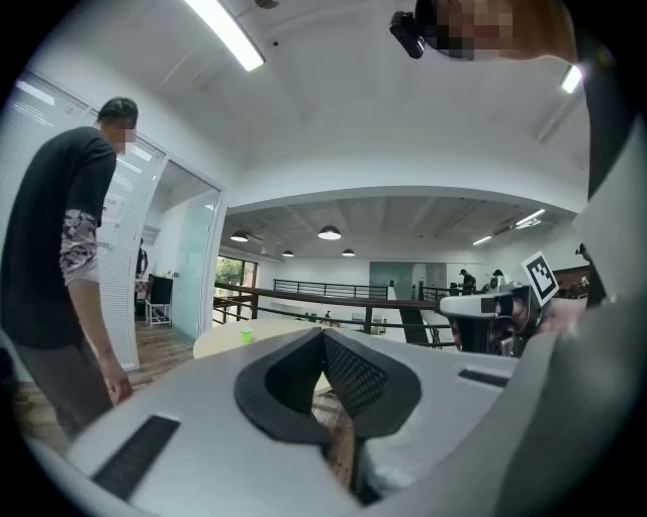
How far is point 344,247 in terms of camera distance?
744.7 centimetres

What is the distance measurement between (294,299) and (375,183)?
5.105ft

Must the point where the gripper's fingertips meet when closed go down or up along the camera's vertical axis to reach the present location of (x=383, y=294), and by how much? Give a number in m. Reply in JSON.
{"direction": "down", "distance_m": 1.744}

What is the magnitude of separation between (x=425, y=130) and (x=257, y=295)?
3033 millimetres

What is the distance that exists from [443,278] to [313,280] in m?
6.511

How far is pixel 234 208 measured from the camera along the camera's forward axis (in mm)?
2110

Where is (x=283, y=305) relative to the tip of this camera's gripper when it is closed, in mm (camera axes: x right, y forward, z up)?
(-2214, 8080, -2668)

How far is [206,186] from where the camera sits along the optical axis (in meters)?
1.730

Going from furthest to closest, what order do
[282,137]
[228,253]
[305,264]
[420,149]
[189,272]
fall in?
[305,264] → [228,253] → [282,137] → [189,272] → [420,149]

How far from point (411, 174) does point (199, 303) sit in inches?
120.42

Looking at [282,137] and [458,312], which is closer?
[458,312]

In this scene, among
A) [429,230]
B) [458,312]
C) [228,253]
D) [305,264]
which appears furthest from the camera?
[305,264]

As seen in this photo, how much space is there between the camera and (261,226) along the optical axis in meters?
6.042

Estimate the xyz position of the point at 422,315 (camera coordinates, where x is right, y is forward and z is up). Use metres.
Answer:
(4.367, 5.791, -2.585)

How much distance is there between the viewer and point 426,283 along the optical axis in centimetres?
651.8

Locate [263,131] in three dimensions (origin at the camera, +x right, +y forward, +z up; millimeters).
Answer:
(-1051, 2141, 2221)

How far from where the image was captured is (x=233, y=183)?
2.081 meters

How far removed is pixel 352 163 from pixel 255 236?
441.8 cm

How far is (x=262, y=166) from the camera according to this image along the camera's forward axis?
2055 millimetres

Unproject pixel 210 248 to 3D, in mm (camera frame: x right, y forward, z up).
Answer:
(-1552, 1834, 114)

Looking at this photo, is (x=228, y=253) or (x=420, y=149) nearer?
(x=420, y=149)

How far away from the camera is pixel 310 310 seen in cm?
770.3

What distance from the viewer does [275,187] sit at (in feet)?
6.186

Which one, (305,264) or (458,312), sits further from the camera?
(305,264)

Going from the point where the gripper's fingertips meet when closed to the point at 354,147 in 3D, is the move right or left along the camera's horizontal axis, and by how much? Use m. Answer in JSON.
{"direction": "right", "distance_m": 0.385}

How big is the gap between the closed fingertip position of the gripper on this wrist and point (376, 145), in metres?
2.132

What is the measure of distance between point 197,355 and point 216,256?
176.2 centimetres
